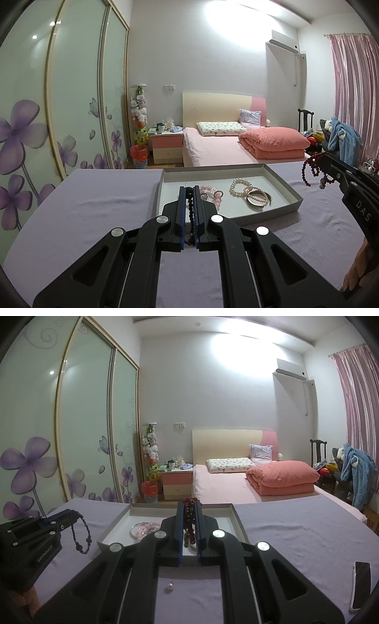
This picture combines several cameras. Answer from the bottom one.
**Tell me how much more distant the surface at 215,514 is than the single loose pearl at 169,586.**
approx. 0.22 m

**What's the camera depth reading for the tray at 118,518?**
approx. 0.36 m

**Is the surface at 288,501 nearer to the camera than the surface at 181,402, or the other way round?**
the surface at 288,501

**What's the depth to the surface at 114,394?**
approx. 1.43 m

